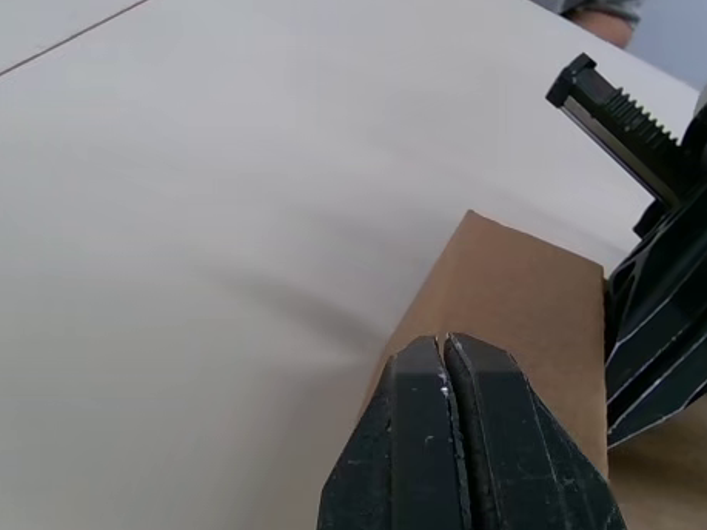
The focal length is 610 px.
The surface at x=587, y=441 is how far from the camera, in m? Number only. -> 0.096
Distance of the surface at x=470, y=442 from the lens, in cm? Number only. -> 6.5
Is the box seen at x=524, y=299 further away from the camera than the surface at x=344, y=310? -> No
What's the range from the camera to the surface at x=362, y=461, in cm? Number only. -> 6.6
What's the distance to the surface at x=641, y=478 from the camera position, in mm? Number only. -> 106
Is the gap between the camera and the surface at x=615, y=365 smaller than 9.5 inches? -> Yes
